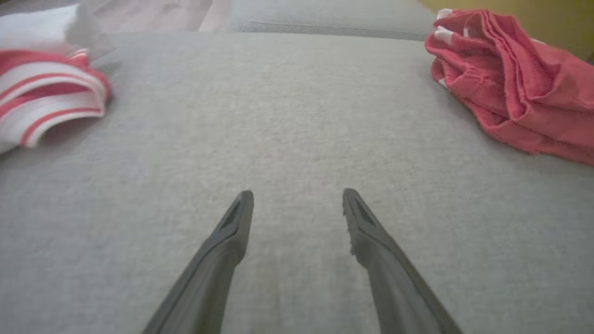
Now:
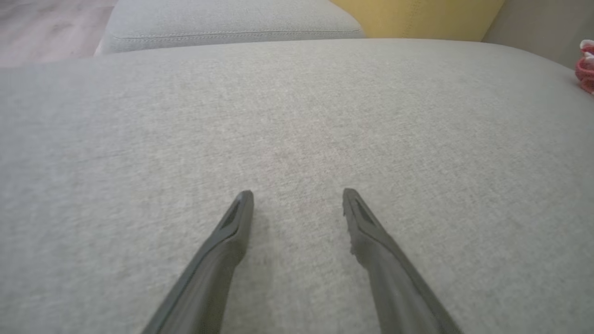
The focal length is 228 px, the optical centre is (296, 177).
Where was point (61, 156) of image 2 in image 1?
[258, 91]
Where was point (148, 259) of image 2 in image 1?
[327, 155]
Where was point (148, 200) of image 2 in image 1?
[320, 125]
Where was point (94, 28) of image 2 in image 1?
[198, 11]
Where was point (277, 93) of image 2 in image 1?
[396, 77]
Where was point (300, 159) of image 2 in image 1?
[417, 122]
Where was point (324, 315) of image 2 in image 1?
[436, 207]
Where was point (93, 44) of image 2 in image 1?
[197, 24]
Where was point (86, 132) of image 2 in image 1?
[269, 81]
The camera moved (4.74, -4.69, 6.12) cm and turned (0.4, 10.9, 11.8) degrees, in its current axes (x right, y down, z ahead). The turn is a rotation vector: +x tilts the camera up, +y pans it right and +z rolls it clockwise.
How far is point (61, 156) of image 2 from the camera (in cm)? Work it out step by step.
Same point in image 1: (258, 91)
Lens distortion: too large to triangulate
Depth by eye ≈ 11.7 cm
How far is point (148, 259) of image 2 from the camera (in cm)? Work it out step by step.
Same point in image 1: (327, 155)
Lens distortion: small
Without the rotation = (327, 155) rotated by (-0.4, -10.9, -11.8) degrees = (279, 155)
Shift in x = 279 − 148 = 131 px
Pixels from centre = 279 − 296 = -17 px
Depth = (focal length × move right − pixels from centre × move ahead) / shift = (228 × 4.74 − (-17) × 6.12) / 131 = (1080.72 − (-104.04)) / 131 = 1184.76 / 131 = 9.0 cm
